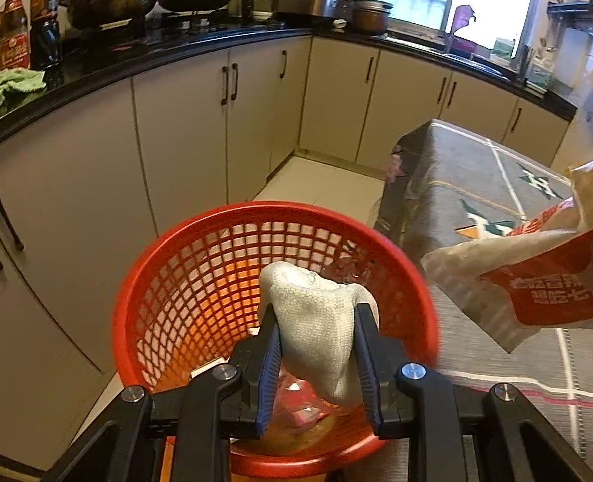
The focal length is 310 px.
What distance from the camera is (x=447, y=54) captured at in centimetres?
126.3

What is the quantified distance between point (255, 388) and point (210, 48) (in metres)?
0.882

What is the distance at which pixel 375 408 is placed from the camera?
2.67 inches

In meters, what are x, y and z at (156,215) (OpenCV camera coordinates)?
(-0.387, -0.067, 0.784)

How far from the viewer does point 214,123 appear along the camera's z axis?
89.4cm

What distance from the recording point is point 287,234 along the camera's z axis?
267 millimetres

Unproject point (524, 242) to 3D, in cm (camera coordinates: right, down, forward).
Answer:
(7.6, 0.1, 8.3)

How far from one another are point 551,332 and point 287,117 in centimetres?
147.5

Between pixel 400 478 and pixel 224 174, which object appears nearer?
pixel 400 478

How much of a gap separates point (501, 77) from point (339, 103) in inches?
34.96

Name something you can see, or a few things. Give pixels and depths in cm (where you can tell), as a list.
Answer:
- crumpled whitish cloth wad [317, 325]: 10.6 cm
- red mesh basket [161, 300]

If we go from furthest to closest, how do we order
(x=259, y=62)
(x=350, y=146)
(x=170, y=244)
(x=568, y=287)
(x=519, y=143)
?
(x=350, y=146) → (x=519, y=143) → (x=259, y=62) → (x=170, y=244) → (x=568, y=287)

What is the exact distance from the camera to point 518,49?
1280 mm

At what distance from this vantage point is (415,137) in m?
0.567

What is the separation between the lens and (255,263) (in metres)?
0.276

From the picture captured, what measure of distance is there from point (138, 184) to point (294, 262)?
22.62 inches

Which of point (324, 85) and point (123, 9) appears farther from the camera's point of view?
point (324, 85)

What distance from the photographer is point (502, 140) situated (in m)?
1.253
